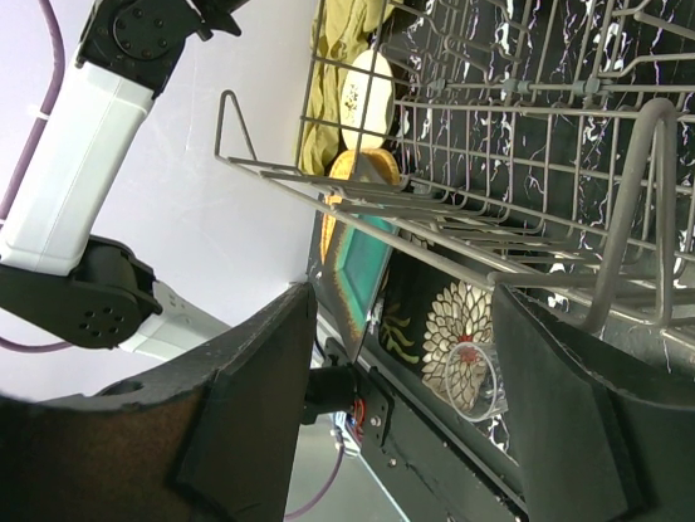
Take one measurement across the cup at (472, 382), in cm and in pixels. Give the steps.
True span: about 7.5 cm
Endpoints: (465, 343), (480, 420)
Apparent span = sqrt((480 - 465)^2 + (420 - 343)^2) = 78 px
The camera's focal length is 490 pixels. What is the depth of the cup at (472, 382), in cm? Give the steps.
Distance from the camera = focal length * true span / apparent span = 490 * 7.5 / 78 = 47.1 cm
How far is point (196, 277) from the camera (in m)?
0.86
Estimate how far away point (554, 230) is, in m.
0.43
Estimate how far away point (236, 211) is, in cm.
87.0
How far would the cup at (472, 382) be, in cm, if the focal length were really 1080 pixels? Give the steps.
Distance from the camera = focal length * true span / apparent span = 1080 * 7.5 / 78 = 103.8 cm
